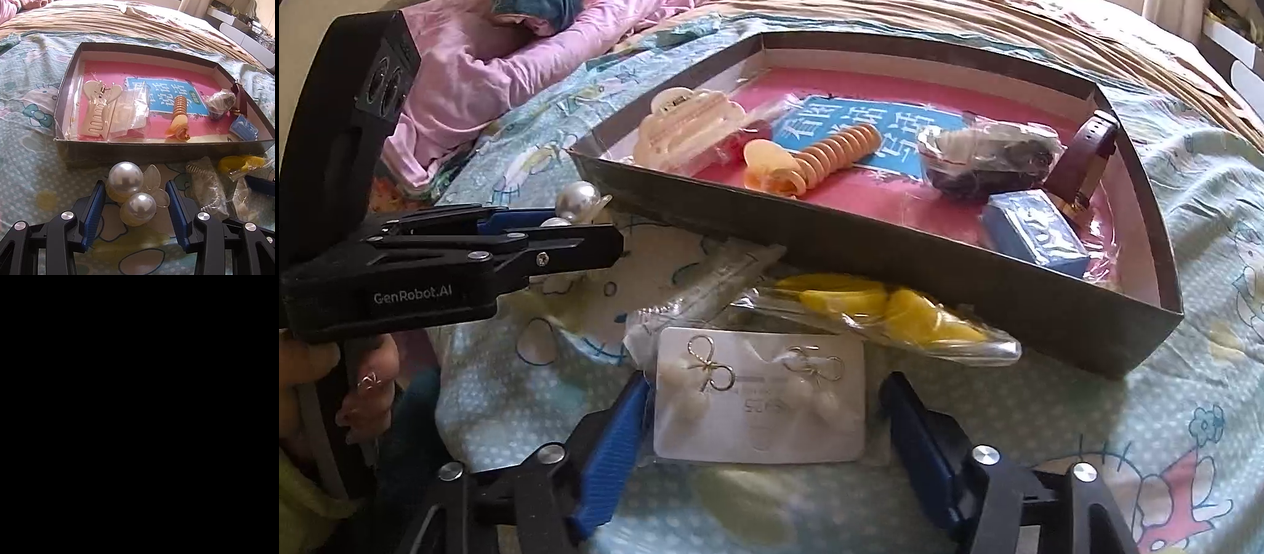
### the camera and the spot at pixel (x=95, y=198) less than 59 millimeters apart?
No.

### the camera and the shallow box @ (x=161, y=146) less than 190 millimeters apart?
Yes.

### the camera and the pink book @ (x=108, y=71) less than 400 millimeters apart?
Yes.

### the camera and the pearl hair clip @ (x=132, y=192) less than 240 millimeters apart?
Yes.

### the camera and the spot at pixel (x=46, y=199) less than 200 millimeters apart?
Yes.

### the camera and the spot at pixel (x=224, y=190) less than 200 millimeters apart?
Yes.

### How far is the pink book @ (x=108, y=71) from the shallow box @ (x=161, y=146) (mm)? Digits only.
182

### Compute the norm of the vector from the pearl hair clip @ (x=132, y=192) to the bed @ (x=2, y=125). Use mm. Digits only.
177

